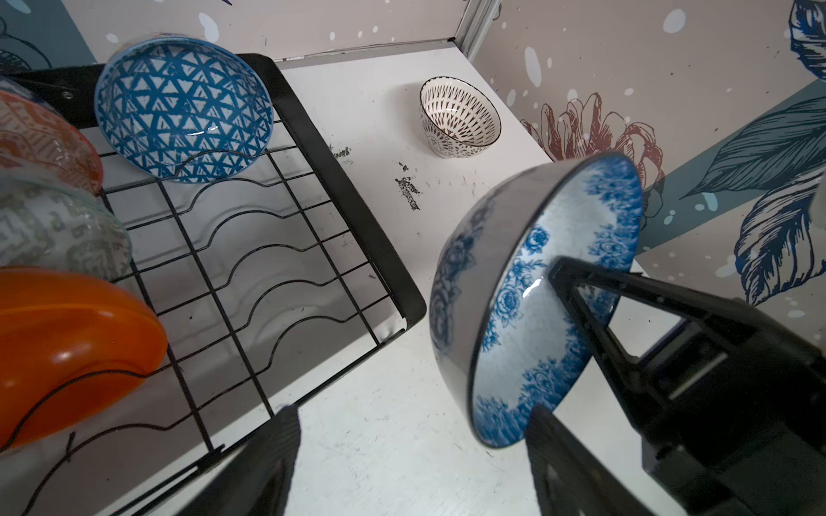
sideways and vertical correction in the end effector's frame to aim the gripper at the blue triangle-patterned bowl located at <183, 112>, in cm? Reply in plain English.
The in-plane displacement from the gripper axis to the blue triangle-patterned bowl located at <183, 112> amounts to 20.4 cm to the left and 7.5 cm up.
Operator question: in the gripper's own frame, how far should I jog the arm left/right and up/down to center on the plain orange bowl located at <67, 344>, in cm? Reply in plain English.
Aligning the claw with the plain orange bowl located at <67, 344> in the tool frame takes 19.5 cm to the left and 3.1 cm down.
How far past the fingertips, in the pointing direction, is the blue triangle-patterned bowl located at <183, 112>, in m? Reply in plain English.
Measured along the approach axis, the fingertips are short of the blue triangle-patterned bowl located at <183, 112> by 0.230 m.
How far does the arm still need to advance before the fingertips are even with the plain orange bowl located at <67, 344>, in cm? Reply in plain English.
Counting only the direction the gripper points, the plain orange bowl located at <67, 344> is ahead of the jaw tips by 6.7 cm.
